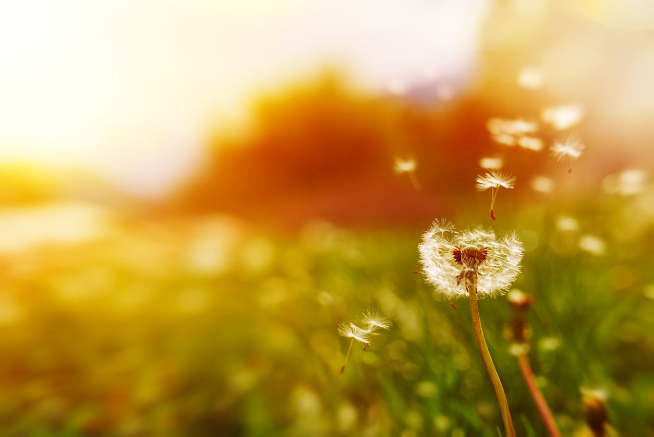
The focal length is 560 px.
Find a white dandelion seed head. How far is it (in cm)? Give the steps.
Position in the image: (455, 259)
Opposite edges: (420, 256), (519, 263)
Size in the image = √((519 − 420)² + (263 − 256)²) = 99 px
True size ≈ 4.1 cm
Depth = focal length × true size / size in the image = 560 × 4.1 / 99 = 23.2 cm
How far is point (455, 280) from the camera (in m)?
0.226
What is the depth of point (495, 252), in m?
0.236
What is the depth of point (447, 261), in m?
0.231
